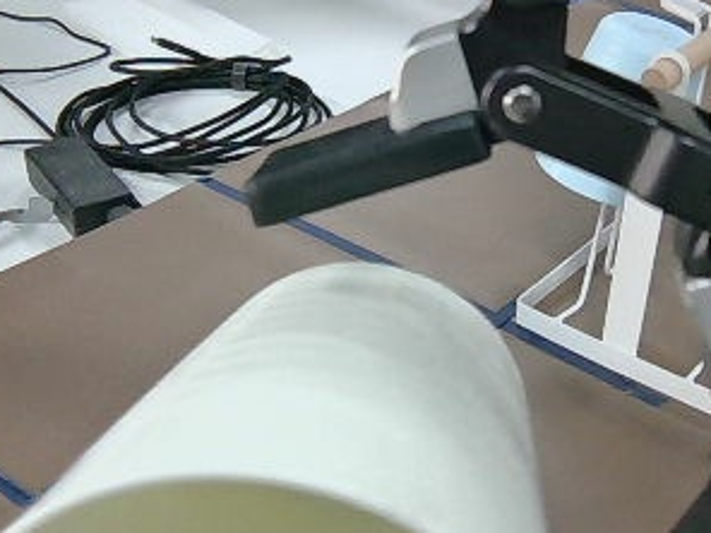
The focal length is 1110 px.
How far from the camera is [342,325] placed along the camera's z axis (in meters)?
0.17

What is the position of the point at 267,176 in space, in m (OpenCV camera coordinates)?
(-0.013, -0.013, 0.163)

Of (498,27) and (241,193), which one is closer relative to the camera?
(498,27)

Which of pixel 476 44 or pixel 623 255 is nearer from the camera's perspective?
pixel 476 44

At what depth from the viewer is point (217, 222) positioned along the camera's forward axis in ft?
2.29

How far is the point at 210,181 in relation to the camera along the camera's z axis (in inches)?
29.10

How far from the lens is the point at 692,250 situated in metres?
0.16

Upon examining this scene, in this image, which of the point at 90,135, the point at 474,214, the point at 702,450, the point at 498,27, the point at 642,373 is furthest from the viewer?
the point at 90,135

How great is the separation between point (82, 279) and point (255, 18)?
1.937 feet

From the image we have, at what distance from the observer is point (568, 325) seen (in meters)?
0.60

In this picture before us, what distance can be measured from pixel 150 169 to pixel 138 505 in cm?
73.9

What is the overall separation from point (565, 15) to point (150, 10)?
42.36 inches

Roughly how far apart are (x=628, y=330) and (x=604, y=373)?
0.106ft

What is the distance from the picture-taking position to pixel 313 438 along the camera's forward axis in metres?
0.13

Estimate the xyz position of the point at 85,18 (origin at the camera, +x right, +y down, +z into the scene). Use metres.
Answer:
(-0.274, -0.255, 1.163)

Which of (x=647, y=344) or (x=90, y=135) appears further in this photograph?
(x=90, y=135)

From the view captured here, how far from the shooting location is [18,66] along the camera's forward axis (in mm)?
1075

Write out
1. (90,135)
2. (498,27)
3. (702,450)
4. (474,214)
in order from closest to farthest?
(498,27), (702,450), (474,214), (90,135)

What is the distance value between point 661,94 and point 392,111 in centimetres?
4.4

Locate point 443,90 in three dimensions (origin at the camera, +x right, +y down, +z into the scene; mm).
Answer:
(12, -25, 158)

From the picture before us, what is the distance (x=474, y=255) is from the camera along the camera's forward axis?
0.67 metres

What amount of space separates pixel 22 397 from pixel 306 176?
43.8 centimetres

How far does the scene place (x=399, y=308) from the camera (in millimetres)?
184
